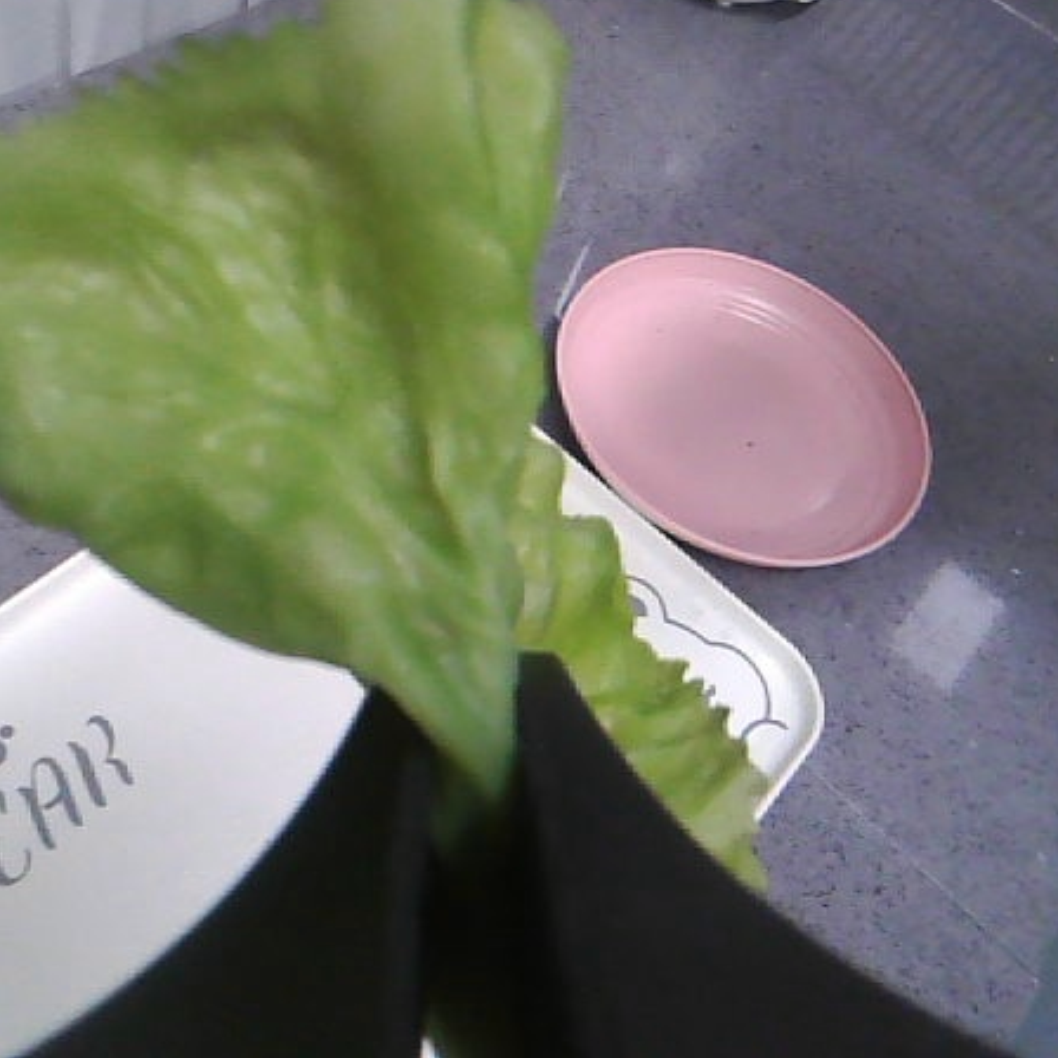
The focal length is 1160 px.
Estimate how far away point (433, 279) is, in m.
0.097
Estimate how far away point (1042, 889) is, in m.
0.496
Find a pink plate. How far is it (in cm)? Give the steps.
Pixel: (735, 400)
Edge pixels: (564, 319), (919, 497)
Apparent span = √((919 - 564)² + (497 - 319)²) = 397 px
Physical span ≈ 19.6 cm
Depth = focal length · physical span / apparent span = 1160 · 19.6 / 397 = 57.3 cm
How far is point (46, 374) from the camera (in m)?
0.097
